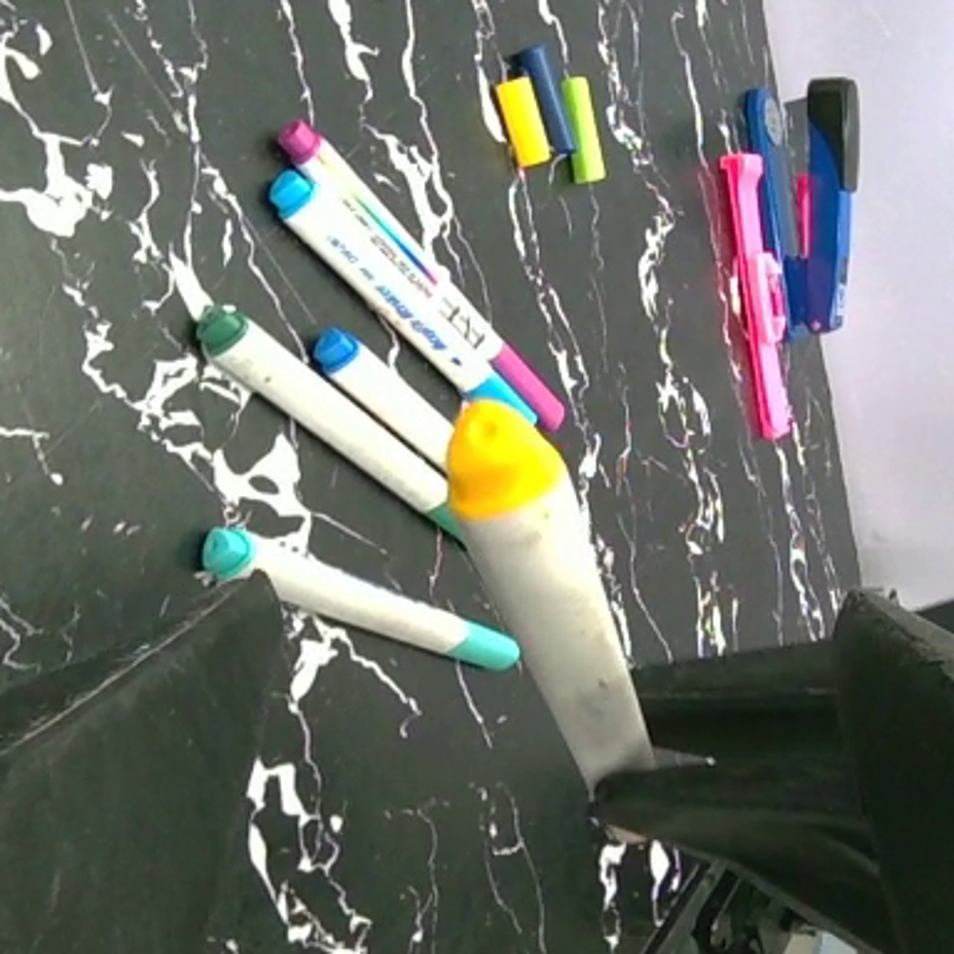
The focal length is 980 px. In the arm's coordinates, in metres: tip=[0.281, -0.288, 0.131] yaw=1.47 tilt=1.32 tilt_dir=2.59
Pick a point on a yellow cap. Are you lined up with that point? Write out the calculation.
Yellow cap: pixel (505, 463)
Where the gripper would land if lowered straight down: (88, 626)
Offset right in the image ≈ -0.044 m (measured parallel to the ground, though from here the point appears right of the landing spot)
Offset up in the image ≈ 0.013 m
Image right, in the arm's axes = (cos(yaw), sin(yaw)) = (cos(1.47), sin(1.47)) = (0.101, 0.995)
Image up, in the arm's axes = (-sin(yaw), cos(yaw)) = (-0.995, 0.101)
Move = offset right · image right + offset up · image up = -0.044 · (0.101, 0.995) + 0.013 · (-0.995, 0.101) = (-0.017, -0.042) m
Goal = tip + move = (0.281, -0.288) + (-0.017, -0.042) = (0.264, -0.330) m
Length of the move = √((-0.017)² + (-0.042)²) = 0.045 m
Lined up (within 0.02 m)? 0.045 ≥ 0.02, so no
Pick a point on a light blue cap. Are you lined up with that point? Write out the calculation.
Light blue cap: pixel (488, 649)
Where the gripper would land if lowered straight down: (88, 626)
Offset right in the image ≈ 0.134 m
Offset up in the image ≈ -0.002 m
Image right, in the arm's axes = (cos(yaw), sin(yaw)) = (cos(1.47), sin(1.47)) = (0.101, 0.995)
Image up, in the arm's axes = (-sin(yaw), cos(yaw)) = (-0.995, 0.101)
Move = offset right · image right + offset up · image up = 0.134 · (0.101, 0.995) + (-0.002) · (-0.995, 0.101) = (0.016, 0.133) m
Goal = tip + move = (0.281, -0.288) + (0.016, 0.133) = (0.297, -0.155) m
Length of the move = √(0.016² + 0.133²) = 0.134 m
Lined up (within 0.02 m)? 0.134 ≥ 0.02, so no
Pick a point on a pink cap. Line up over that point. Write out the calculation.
Pink cap: pixel (547, 408)
Where the gripper would land if lowered straight down: (88, 626)
Offset right in the image ≈ 0.161 m
Offset up in the image ≈ 0.085 m
Image right, in the arm's axes = (cos(yaw), sin(yaw)) = (cos(1.47), sin(1.47)) = (0.101, 0.995)
Image up, in the arm's axes = (-sin(yaw), cos(yaw)) = (-0.995, 0.101)
Move = offset right · image right + offset up · image up = 0.161 · (0.101, 0.995) + 0.085 · (-0.995, 0.101) = (-0.068, 0.169) m
Goal = tip + move = (0.281, -0.288) + (-0.068, 0.169) = (0.213, -0.119) m
Length of the move = √((-0.068)² + 0.169²) = 0.182 m
Lined up already (within 0.02 m)? 0.182 ≥ 0.02, so no
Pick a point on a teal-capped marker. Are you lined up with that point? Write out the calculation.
Teal-capped marker: pixel (306, 582)
Where the gripper would land if lowered straight down: (88, 626)
Offset right in the image ≈ 0.054 m
Offset up in the image ≈ 0.013 m
Image right, in the arm's axes = (cos(yaw), sin(yaw)) = (cos(1.47), sin(1.47)) = (0.101, 0.995)
Image up, in the arm's axes = (-sin(yaw), cos(yaw)) = (-0.995, 0.101)
Move = offset right · image right + offset up · image up = 0.054 · (0.101, 0.995) + 0.013 · (-0.995, 0.101) = (-0.007, 0.055) m
Goal = tip + move = (0.281, -0.288) + (-0.007, 0.055) = (0.274, -0.233) m
Length of the move = √((-0.007)² + 0.055²) = 0.055 m
Lined up (within 0.02 m)? 0.055 ≥ 0.02, so no
